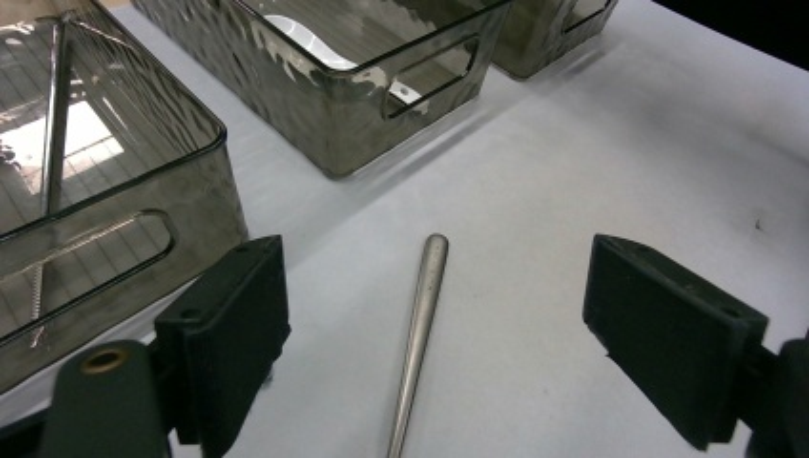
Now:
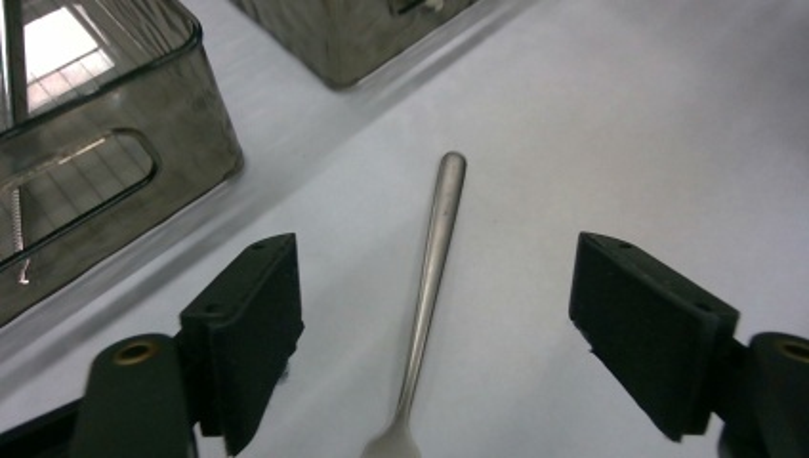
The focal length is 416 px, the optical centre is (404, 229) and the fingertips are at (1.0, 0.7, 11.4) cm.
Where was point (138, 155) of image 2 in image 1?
[154, 233]
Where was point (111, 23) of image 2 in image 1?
[143, 123]
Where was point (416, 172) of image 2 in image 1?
[403, 252]
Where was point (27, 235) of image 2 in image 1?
[44, 304]
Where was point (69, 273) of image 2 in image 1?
[79, 340]
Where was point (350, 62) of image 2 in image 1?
[347, 155]
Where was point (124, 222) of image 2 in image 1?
[136, 293]
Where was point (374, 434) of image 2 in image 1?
out of view
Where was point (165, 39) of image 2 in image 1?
[192, 138]
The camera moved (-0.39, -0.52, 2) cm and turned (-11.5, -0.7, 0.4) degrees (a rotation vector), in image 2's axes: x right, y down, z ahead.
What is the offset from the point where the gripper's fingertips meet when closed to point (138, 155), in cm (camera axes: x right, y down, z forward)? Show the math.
Match in image 1: (154, 233)
Lens distortion: small
Without the rotation = (154, 233) rotated by (11.5, 0.7, -0.4) degrees = (156, 151)
Disparity in x = 156 - 138 = 18 px
Pixels from centre = 156 - 404 = -248 px
Depth = (focal length · move right - pixels from centre · move ahead) / disparity = (416 · (-0.39) - (-248) · 2) / 18 = (-162.24 - (-496)) / 18 = 333.76 / 18 = 18.5 cm
Right of the camera = (x - centre x) · depth / focal length = (138 - 404) · 18.5 / 416 = -11.8 cm
Down from the camera = (y - centre y) · depth / focal length = (155 - 229) · 18.5 / 416 = -3.3 cm
Offset = (right, down, depth) - fingertips = (-11.8, -3.3, 18.5) - (1.0, 0.7, 11.4) = (-12.8, -4.0, 7.1) cm
Between the fingers? no
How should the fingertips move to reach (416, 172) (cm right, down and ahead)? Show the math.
Match in image 1: (403, 252)
Lens distortion: small
Without the rotation = (403, 252) rotated by (11.5, 0.7, -0.4) degrees = (408, 168)
Disparity in x = 408 - 416 = -8 px, too small to triangulate
Estimated depth ≈ 20.8 cm
Right of the camera = (x - centre x) · depth / focal length = (416 - 404) · 20.8 / 416 = 0.6 cm
Down from the camera = (y - centre y) · depth / focal length = (172 - 229) · 20.8 / 416 = -2.9 cm
Offset = (right, down, depth) - fingertips = (0.6, -2.9, 20.8) - (1.0, 0.7, 11.4) = (-0.4, -3.6, 9.4) cm
Between the fingers? no
